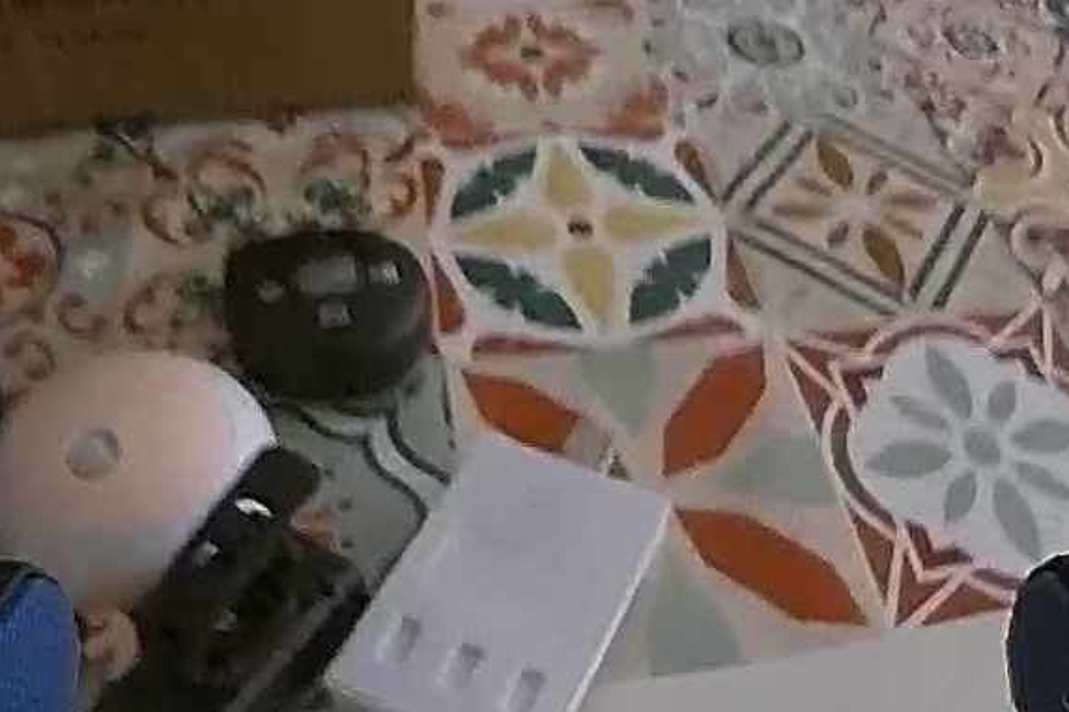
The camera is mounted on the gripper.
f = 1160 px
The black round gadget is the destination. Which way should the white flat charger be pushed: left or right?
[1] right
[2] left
[2] left
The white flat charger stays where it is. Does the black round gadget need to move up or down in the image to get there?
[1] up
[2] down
[2] down
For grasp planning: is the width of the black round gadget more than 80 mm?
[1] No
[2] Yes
[1] No
